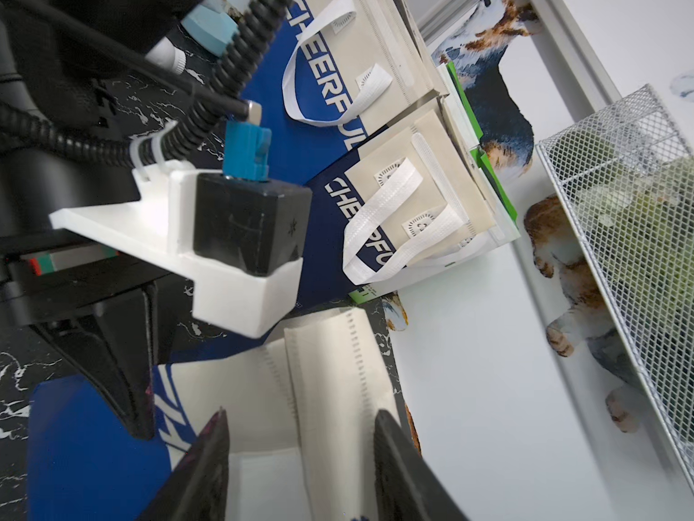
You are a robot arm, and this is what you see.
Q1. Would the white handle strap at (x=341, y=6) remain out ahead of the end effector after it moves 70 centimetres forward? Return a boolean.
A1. False

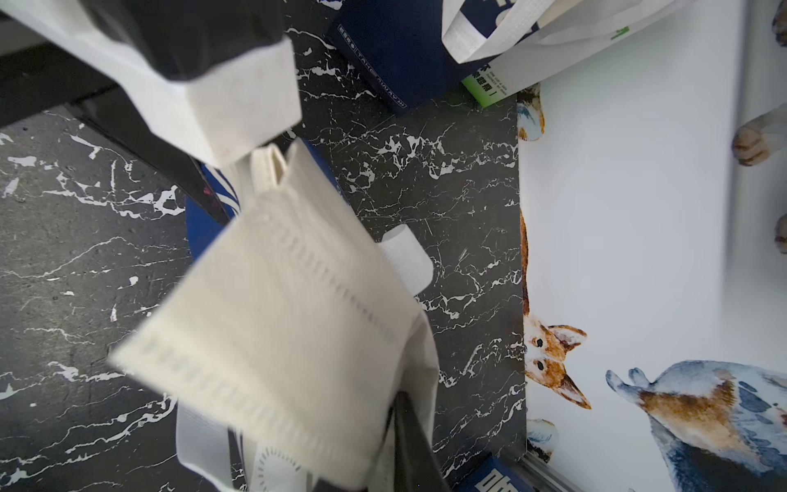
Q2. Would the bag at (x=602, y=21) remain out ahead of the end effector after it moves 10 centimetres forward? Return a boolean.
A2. True

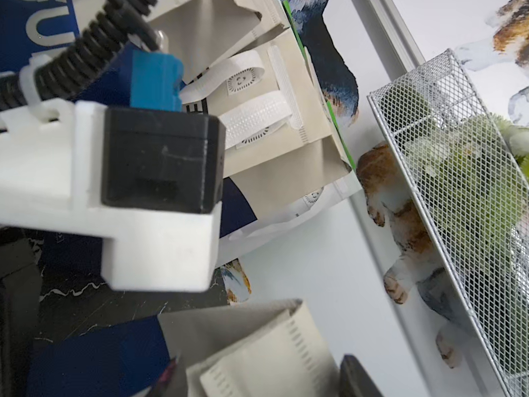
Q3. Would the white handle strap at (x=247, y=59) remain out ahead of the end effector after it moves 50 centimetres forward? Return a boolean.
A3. False

